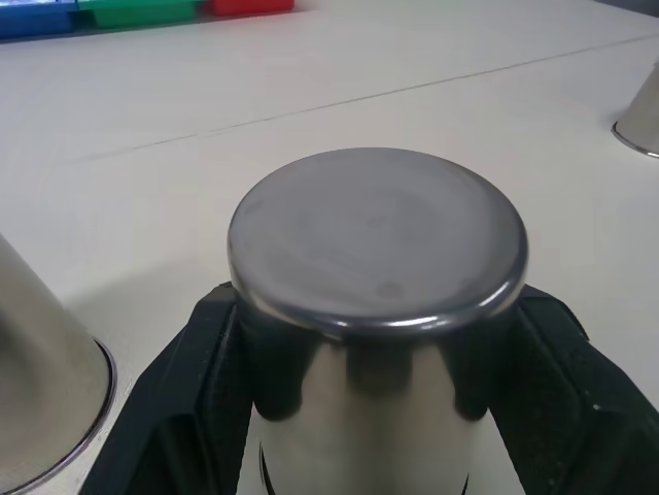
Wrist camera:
Estimate the distance from the camera to point (x=603, y=146). Answer: The depth of point (x=603, y=146) is 27.3cm.
Estimate the distance from the camera to point (x=277, y=324). Answer: The depth of point (x=277, y=324) is 6.1cm.
Estimate the distance from the camera to point (x=557, y=335). Answer: The depth of point (x=557, y=335) is 6.6cm.
Estimate the distance from the camera to point (x=192, y=331). Answer: The depth of point (x=192, y=331) is 6.9cm.
Estimate the distance from the camera to point (x=213, y=360). Answer: The depth of point (x=213, y=360) is 6.3cm.
Estimate the distance from the camera to point (x=235, y=325). Answer: The depth of point (x=235, y=325) is 7.2cm.
